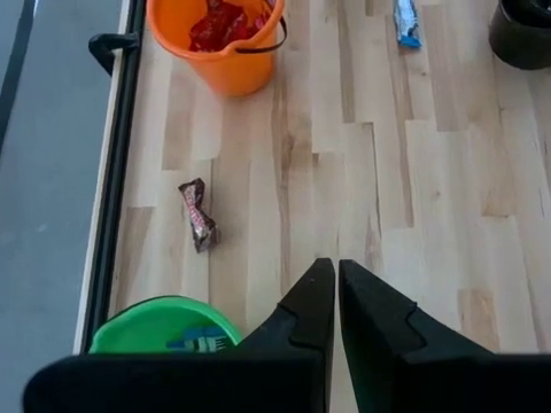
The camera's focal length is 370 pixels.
**Is the spot at pixel (x=315, y=344) out past 0.04 m from the camera? Write 1 for yes and 0 for no.**
1

**what depth is the spot at pixel (x=150, y=227) at
(in m) Digits only.**
0.525

**How far does the spot at pixel (x=78, y=83) lie from the point of view of this shot, in m? Digits only.**
1.666

**Along the viewing direction, how far away is the spot at pixel (x=126, y=116), in m? Digits only.**
0.568

**Judging from the image, how far is the spot at pixel (x=315, y=344) from the spot at pixel (x=538, y=98), in m? Digits only.**
0.589

**How much distance separates the camera from the spot at pixel (x=115, y=16), in m? Digits only.**
1.740

